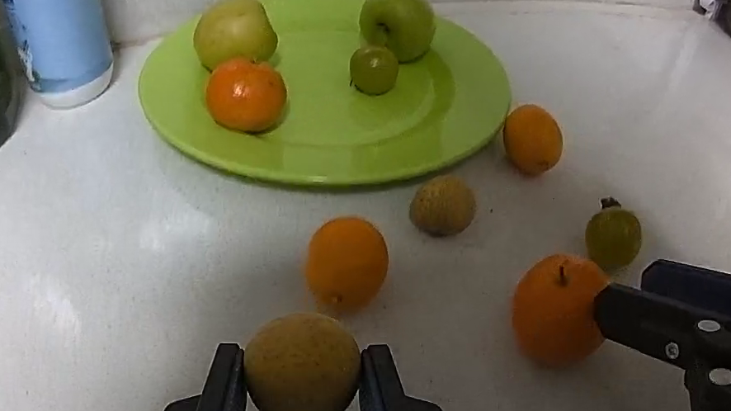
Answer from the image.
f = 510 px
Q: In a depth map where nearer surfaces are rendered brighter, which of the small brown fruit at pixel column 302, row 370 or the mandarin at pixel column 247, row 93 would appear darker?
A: the mandarin
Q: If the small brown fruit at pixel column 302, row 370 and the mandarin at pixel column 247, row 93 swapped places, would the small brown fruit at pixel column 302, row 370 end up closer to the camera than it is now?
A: no
